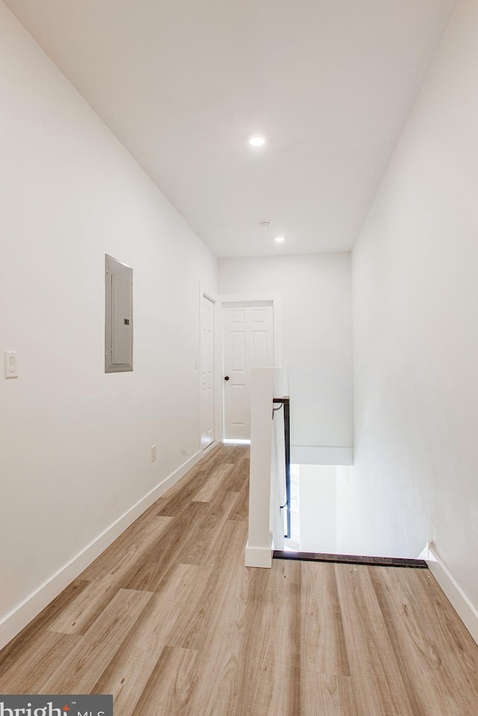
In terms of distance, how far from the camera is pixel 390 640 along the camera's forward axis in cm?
148

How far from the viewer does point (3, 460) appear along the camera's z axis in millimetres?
1566

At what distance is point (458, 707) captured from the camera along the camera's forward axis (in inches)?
47.2

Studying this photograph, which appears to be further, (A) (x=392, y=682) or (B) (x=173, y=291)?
(B) (x=173, y=291)

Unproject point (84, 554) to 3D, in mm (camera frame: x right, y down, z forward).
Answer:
(-815, 1032, 2068)

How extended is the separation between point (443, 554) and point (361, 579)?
1.33 feet

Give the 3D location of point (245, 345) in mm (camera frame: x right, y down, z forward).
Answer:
(95, -178, 5538)

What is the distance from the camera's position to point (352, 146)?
107 inches

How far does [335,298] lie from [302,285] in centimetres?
49

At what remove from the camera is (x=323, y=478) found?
5.99 metres

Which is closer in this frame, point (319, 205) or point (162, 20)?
point (162, 20)

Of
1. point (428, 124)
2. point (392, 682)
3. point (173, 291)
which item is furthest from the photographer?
point (173, 291)

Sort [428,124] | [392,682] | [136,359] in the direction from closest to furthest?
[392,682] → [428,124] → [136,359]

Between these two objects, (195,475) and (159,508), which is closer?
(159,508)

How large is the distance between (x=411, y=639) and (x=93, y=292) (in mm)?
2211

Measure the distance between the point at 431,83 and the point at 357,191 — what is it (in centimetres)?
149

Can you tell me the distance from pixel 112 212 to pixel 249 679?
97.0 inches

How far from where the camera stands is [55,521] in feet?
6.14

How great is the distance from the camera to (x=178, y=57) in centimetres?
192

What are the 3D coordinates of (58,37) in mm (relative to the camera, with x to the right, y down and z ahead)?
(-819, -1458, 1782)

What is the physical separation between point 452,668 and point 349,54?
2627mm

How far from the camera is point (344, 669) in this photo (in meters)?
1.35

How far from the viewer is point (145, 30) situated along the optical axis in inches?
69.3
